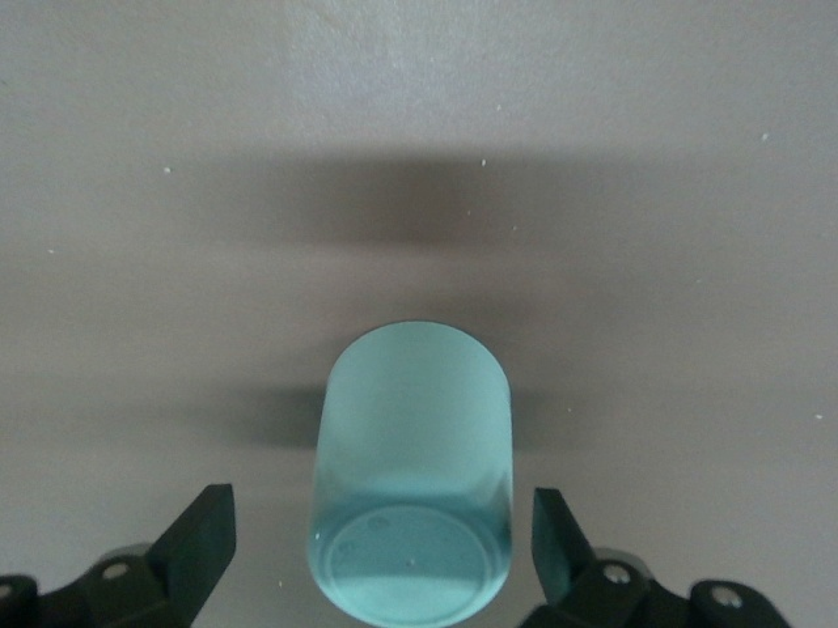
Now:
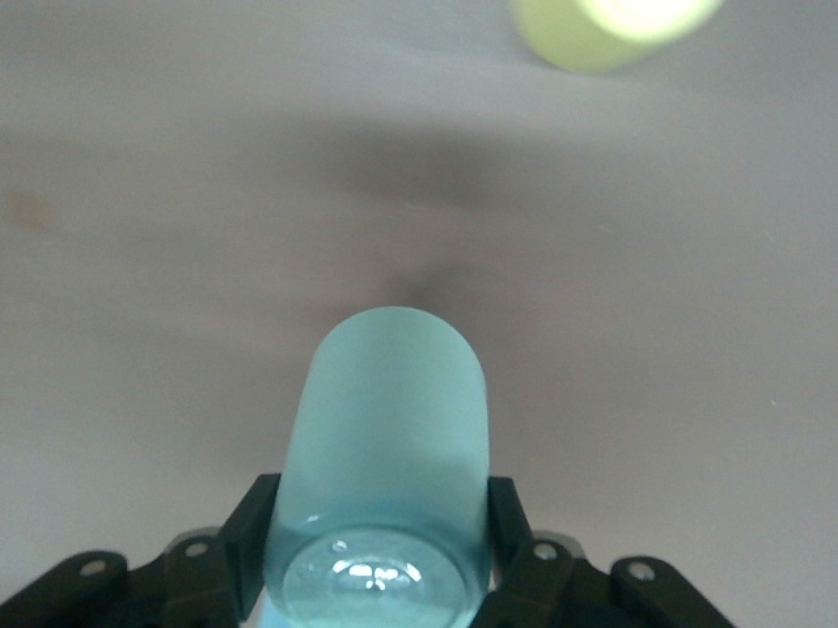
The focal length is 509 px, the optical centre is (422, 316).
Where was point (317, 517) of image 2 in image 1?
moved
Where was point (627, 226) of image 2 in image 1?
[522, 164]
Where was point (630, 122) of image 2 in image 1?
out of view
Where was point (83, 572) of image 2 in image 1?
on the gripper
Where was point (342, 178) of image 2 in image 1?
[50, 145]
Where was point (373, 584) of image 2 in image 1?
moved
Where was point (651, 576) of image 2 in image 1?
on the gripper
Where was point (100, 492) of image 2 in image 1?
out of view
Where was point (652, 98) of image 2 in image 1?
out of view
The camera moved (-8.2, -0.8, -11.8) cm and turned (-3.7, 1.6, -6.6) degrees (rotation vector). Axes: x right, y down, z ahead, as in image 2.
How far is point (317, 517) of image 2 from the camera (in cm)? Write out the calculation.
In image 1: it moved, so can't triangulate
Depth by eye ≈ 11.5 cm
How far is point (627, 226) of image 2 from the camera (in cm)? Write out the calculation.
In image 1: (522, 164)
Lens distortion: small
Corrected for the turn = (522, 164) rotated by (3.7, -1.6, 6.6) degrees = (528, 140)
Disparity in x = 528 − 627 = -99 px
Pixels from centre = 528 − 422 = 106 px
Depth = (focal length × move right − pixels from centre × move ahead) / disparity = (509 × (-8.2) − 106 × (-11.8)) / (-99) = (-4173.8 − (-1250.8)) / (-99) = -2923 / (-99) = 29.5 cm
